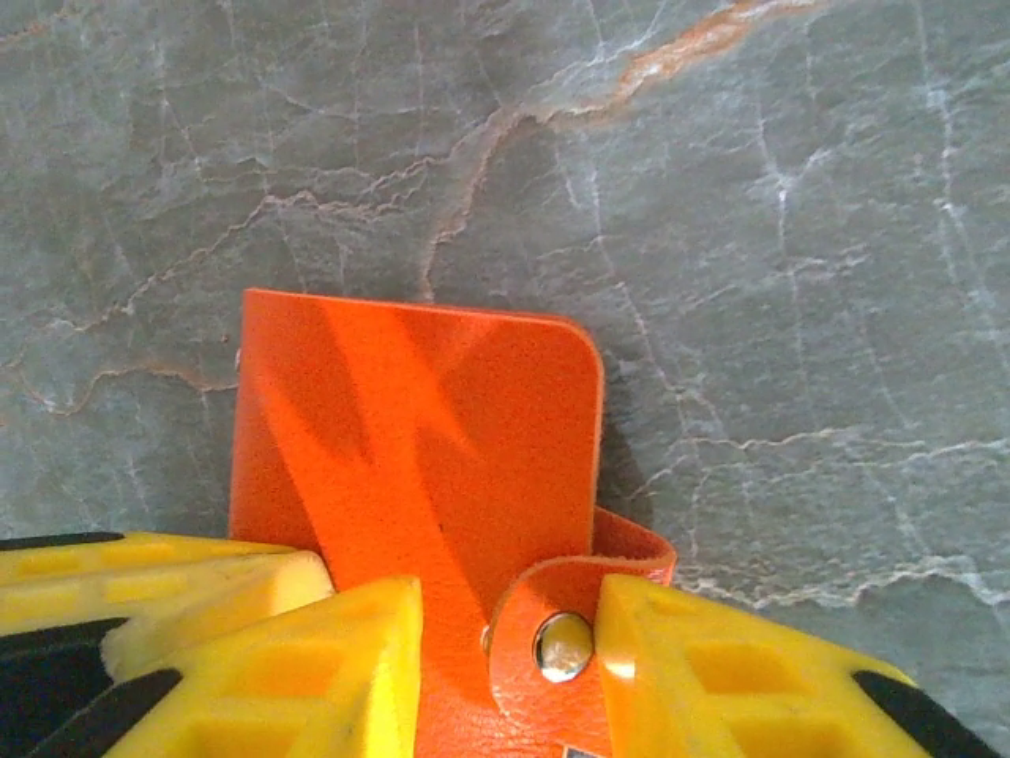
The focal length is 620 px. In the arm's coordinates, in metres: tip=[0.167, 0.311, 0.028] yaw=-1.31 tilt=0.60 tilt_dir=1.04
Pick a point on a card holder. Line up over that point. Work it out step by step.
Card holder: pixel (414, 450)
Where the gripper would land: (513, 606)
Error right in the image: about -0.017 m
Error up in the image: about 0.022 m
Image right, in the arm's axes = (cos(yaw), sin(yaw)) = (cos(-1.31), sin(-1.31)) = (0.258, -0.966)
Image up, in the arm's axes = (-sin(yaw), cos(yaw)) = (0.966, 0.258)
Move = error right * image right + error up * image up = -0.017 * (0.258, -0.966) + 0.022 * (0.966, 0.258) = (0.017, 0.022) m
Target = tip + move = (0.167, 0.311) + (0.017, 0.022) = (0.184, 0.333) m
Distance to move = sqrt(0.017^2 + 0.022^2) = 0.028 m
Lined up already (within 0.02 m)? 0.028 >= 0.02, so no
